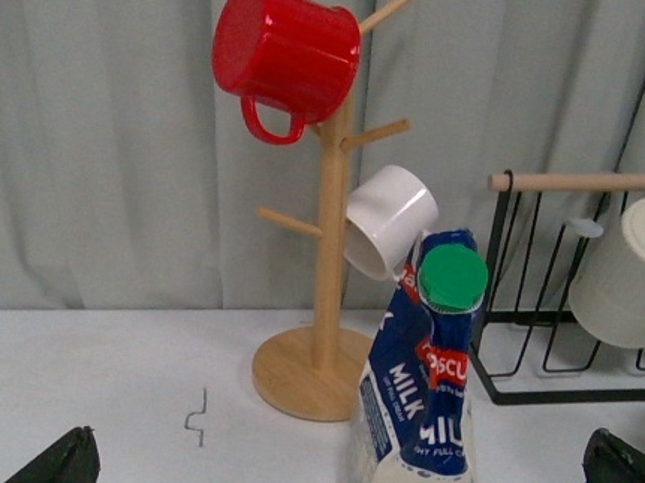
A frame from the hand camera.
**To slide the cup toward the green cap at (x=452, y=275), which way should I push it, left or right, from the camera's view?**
right

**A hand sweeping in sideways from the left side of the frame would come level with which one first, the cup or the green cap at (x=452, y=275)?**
the cup

